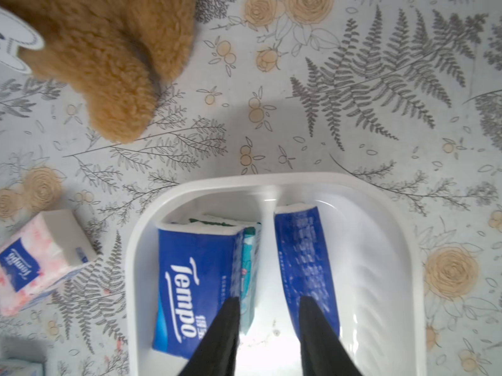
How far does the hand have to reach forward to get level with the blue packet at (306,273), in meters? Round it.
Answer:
roughly 0.03 meters
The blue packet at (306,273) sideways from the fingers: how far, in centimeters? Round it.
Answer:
right: 2 centimeters
